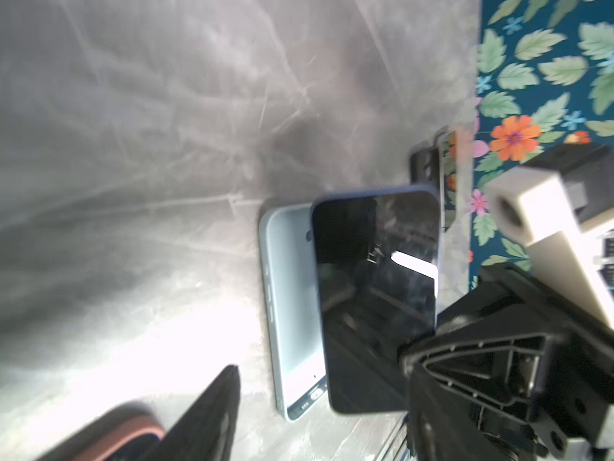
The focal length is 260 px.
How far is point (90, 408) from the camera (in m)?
0.11
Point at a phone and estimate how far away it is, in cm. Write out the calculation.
Pixel: (286, 239)
Edges: (283, 206), (301, 414)
Apparent size = sqrt((301 - 283)**2 + (414 - 206)**2) = 209 px
True size ~ 15.5 cm
Distance = focal length * true size / apparent size = 260 * 15.5 / 209 = 19.3 cm
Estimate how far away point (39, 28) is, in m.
0.09
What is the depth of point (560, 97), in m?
0.50
